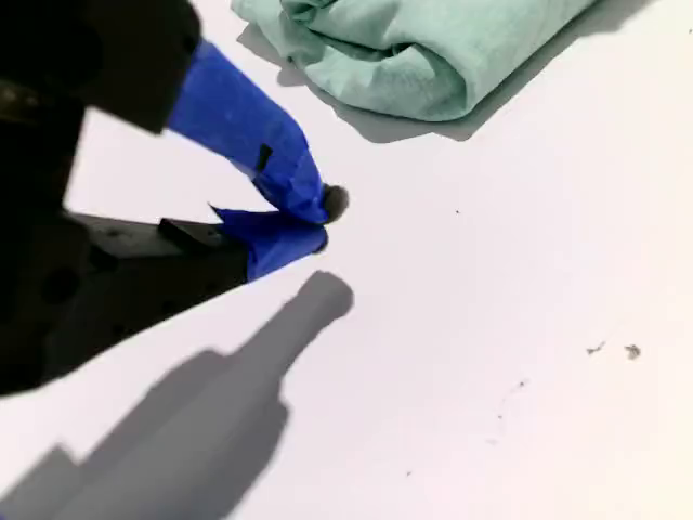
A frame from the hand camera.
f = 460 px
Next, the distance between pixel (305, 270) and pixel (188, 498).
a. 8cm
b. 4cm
a. 8cm
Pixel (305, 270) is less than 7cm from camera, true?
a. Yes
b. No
b. No
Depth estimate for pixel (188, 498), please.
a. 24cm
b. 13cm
b. 13cm
